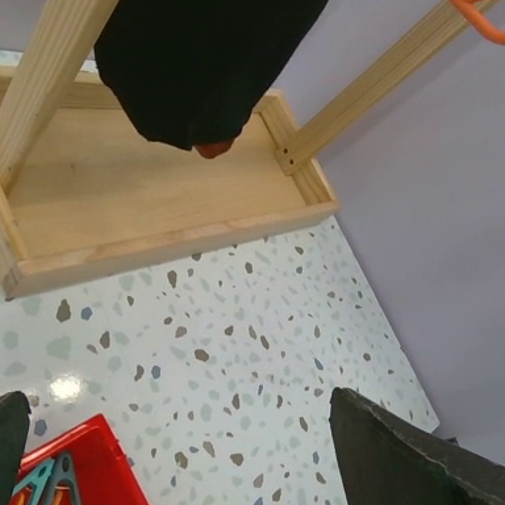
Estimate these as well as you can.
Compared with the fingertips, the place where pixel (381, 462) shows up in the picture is lower.
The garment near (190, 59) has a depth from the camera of 39.2 centimeters.
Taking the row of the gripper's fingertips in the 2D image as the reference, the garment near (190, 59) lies above it.
